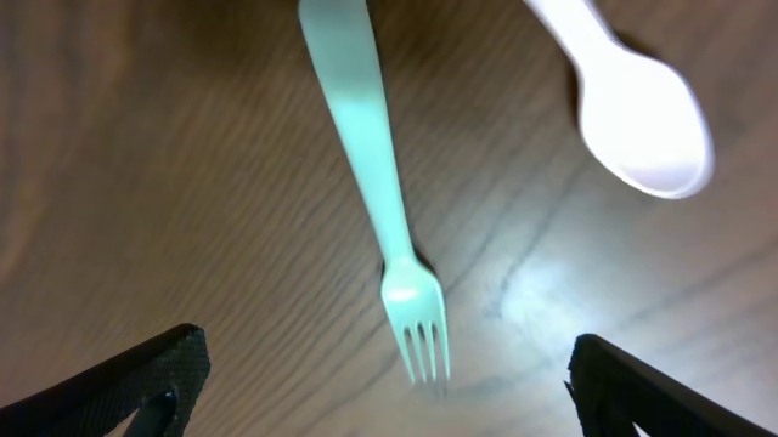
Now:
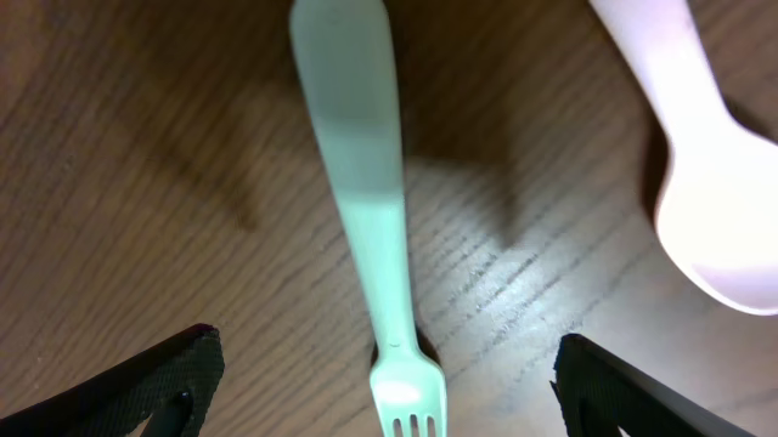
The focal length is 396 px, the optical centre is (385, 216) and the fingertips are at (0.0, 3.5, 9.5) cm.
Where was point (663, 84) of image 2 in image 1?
[563, 27]
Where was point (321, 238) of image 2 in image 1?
[334, 174]
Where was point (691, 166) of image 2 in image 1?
[600, 90]
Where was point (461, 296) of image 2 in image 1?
[447, 214]
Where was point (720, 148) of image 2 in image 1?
[617, 71]
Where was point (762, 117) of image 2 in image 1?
[649, 43]
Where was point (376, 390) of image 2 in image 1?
[387, 301]
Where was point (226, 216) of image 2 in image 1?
[260, 164]
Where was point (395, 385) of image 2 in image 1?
[402, 294]
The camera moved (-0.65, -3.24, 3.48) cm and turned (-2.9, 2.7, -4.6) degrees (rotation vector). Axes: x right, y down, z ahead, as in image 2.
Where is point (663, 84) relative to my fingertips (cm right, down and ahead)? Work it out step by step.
Same point in image 1: (563, 27)
Lens distortion: small
Without the rotation = (563, 27) rotated by (2.9, -2.7, 4.6) degrees = (560, 20)
Disparity in x = 560 - 663 = -103 px
Pixels from centre = 560 - 385 = 175 px
Depth = (focal length * move right - pixels from centre * move ahead) / disparity = (396 * (-0.65) - 175 * 3.48) / (-103) = (-257.4 - 609) / (-103) = -866.4 / (-103) = 8.4 cm
Right of the camera = (x - centre x) * depth / focal length = (663 - 385) * 8.4 / 396 = 5.9 cm
Down from the camera = (y - centre y) * depth / focal length = (84 - 216) * 8.4 / 396 = -2.8 cm
Offset = (right, down, depth) - fingertips = (5.9, -2.8, 8.4) - (0.0, 3.5, 9.5) = (5.9, -6.3, -1.1) cm
If I closed now, would that point be between the fingertips? no
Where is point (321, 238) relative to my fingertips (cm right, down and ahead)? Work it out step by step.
Same point in image 1: (334, 174)
Lens distortion: small
Without the rotation = (334, 174) rotated by (2.9, -2.7, 4.6) degrees = (319, 148)
Disparity in y = 148 - 238 = -90 px
Pixels from centre = 148 - 216 = -68 px
Depth = (focal length * move down - pixels from centre * move ahead) / disparity = (396 * (-3.24) - (-68) * 3.48) / (-90) = (-1283.04 - (-236.64)) / (-90) = -1046.4 / (-90) = 11.6 cm
Right of the camera = (x - centre x) * depth / focal length = (321 - 385) * 11.6 / 396 = -1.9 cm
Down from the camera = (y - centre y) * depth / focal length = (238 - 216) * 11.6 / 396 = 0.6 cm
Offset = (right, down, depth) - fingertips = (-1.9, 0.6, 11.6) - (0.0, 3.5, 9.5) = (-1.9, -2.9, 2.1) cm
If I closed now, would that point be between the fingertips? no
